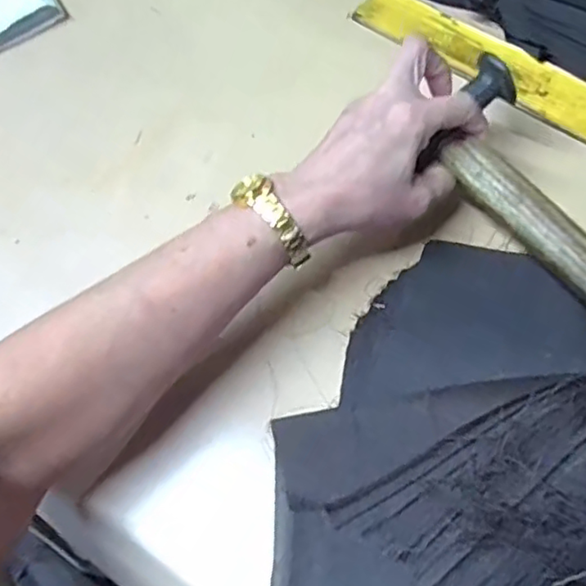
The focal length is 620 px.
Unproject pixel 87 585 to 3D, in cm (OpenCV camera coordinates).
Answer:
(-21.4, 30.8, 71.5)

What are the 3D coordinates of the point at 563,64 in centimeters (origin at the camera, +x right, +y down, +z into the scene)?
(20.7, -17.5, 44.5)

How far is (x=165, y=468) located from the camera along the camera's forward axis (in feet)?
1.301

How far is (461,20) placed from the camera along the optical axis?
50.0 cm

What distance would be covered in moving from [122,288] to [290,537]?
0.512 ft

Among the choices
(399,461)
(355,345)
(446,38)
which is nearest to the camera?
(399,461)

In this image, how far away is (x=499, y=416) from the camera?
0.265m

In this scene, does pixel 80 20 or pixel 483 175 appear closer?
pixel 483 175

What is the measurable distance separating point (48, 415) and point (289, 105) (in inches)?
11.94

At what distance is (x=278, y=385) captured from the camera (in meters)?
0.397

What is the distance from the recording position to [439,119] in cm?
35.7

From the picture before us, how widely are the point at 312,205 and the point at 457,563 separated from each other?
19.1 centimetres

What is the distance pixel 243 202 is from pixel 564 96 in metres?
0.268

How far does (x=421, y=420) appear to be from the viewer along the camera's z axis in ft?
0.903

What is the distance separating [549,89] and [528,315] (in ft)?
0.658

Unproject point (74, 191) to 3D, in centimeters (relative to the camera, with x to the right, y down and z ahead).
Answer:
(-16.1, -7.7, 47.6)

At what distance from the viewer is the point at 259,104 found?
0.503 metres

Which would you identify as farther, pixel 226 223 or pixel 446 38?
pixel 446 38

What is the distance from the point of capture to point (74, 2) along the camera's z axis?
0.587m

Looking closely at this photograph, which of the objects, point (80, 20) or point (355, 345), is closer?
point (355, 345)

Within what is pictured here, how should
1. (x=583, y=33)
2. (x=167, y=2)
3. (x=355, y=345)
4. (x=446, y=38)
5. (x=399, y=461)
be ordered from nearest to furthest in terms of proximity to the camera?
(x=399, y=461)
(x=355, y=345)
(x=583, y=33)
(x=446, y=38)
(x=167, y=2)

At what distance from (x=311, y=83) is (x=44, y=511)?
14.07 inches

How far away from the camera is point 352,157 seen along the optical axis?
0.355 meters
